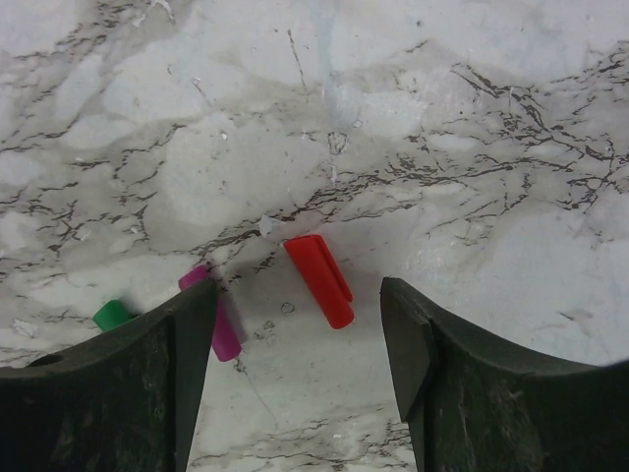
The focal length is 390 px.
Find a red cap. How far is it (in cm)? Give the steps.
Position in the image: (311, 256)
Endpoints: (300, 237), (349, 323)
Span in pixels = sqrt((349 - 300)^2 + (323 - 237)^2) = 99 px
Physical span: about 4.1 cm
Depth = focal length * physical span / span in pixels = 390 * 4.1 / 99 = 16.2 cm
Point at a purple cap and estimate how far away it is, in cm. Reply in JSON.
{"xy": [226, 344], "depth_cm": 16.2}
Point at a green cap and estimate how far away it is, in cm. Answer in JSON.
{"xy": [112, 315], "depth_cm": 16.1}
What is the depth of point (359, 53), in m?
0.142
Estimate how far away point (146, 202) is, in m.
0.158
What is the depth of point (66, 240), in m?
0.163
